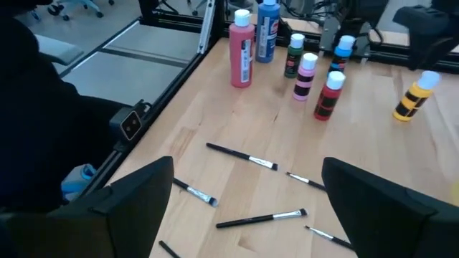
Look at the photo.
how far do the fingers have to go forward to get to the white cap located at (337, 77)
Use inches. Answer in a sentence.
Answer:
The approach depth from the fingertips to the white cap located at (337, 77) is about 12.3 in.
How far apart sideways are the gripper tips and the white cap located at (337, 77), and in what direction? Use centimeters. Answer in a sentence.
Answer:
The horizontal offset in the image from the tool tip to the white cap located at (337, 77) is 17.8 cm to the right.
